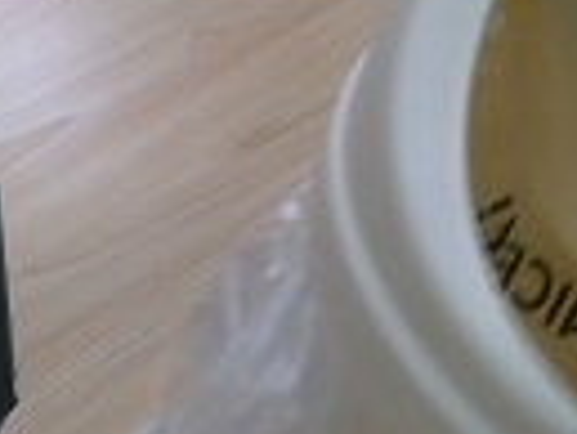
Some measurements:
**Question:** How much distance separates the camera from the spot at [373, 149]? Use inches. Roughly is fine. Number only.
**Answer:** 5

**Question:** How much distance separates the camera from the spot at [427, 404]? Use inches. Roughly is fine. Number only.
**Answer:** 5

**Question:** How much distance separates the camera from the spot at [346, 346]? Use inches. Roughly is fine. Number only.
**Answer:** 5

